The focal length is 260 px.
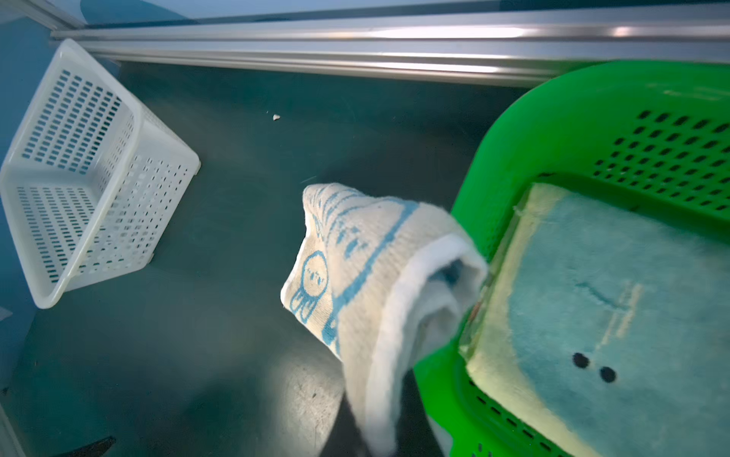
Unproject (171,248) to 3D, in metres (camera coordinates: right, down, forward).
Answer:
(-0.301, 0.054, 0.394)

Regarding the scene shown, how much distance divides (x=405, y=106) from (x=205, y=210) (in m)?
0.314

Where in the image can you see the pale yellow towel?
(373, 259)

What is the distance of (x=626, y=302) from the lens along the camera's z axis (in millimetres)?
159

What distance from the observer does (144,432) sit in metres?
0.357

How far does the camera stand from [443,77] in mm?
200

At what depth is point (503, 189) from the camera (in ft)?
0.583

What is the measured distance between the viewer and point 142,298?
403 mm

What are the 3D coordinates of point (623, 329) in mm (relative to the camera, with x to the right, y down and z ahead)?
(159, 69, 158)

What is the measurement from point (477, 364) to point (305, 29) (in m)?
0.294

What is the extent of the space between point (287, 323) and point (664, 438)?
29.7 cm

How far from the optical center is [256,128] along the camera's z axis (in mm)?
361

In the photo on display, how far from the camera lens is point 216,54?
0.312m

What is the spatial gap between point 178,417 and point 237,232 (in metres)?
0.238

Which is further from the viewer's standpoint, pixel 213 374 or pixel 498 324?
pixel 213 374

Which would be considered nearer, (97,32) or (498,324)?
(498,324)

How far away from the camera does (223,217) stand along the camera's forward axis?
0.360 metres
